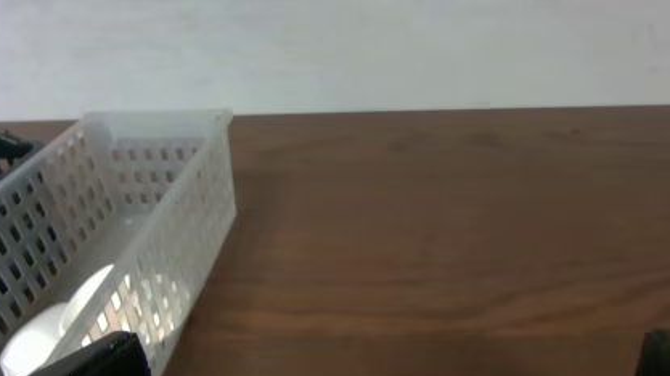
The z-distance from the camera to the spot at pixel (379,161) is 20.3 in.
Of the spot at pixel (216,103) and the spot at pixel (540,301), the camera is closer to the spot at pixel (540,301).
Comparing the spot at pixel (236,354) and the spot at pixel (357,222), the smaller distance from the camera belongs to the spot at pixel (236,354).
Straight-line distance, the spot at pixel (540,301) to the spot at pixel (203,135): 10.7 in.
The estimated depth of the spot at pixel (220,294) from the camera is 14.5 in.
The range from the camera to the spot at pixel (203,135) is 16.0 in.
In the real scene, the spot at pixel (220,294) and the spot at pixel (236,354) are separated by 2.3 in, point to point.
